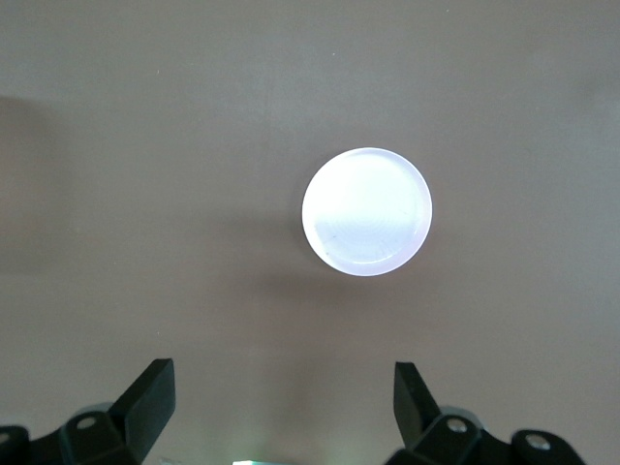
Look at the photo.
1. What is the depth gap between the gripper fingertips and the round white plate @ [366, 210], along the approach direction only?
Looks like 38.6 cm.
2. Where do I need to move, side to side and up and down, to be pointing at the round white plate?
Correction is 9.2 cm to the right and 4.9 cm up.
